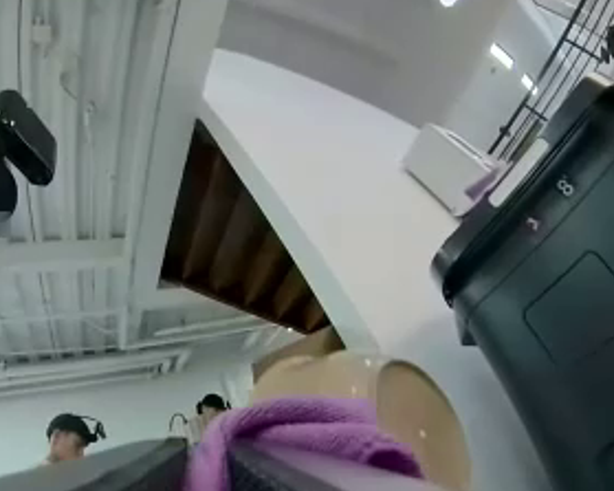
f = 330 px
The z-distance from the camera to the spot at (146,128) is 1.49 meters.
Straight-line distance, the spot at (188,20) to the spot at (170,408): 3.34 meters.
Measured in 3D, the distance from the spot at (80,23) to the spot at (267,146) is 1.08 meters.
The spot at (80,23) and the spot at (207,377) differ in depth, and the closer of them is the spot at (80,23).
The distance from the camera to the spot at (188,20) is 1.24 meters.
